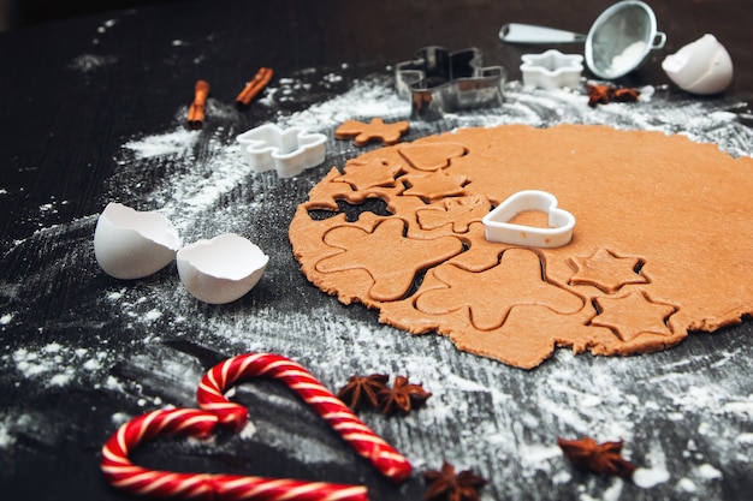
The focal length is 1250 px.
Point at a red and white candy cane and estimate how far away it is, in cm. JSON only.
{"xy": [309, 394], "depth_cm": 56.1}
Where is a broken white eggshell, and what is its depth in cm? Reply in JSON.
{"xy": [220, 268], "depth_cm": 64.1}
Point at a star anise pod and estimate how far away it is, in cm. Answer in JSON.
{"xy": [597, 457], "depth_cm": 52.1}
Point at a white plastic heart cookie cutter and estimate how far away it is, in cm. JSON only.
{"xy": [529, 232], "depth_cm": 65.0}
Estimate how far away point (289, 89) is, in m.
0.90
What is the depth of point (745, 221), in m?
0.67
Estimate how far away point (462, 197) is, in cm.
71.1
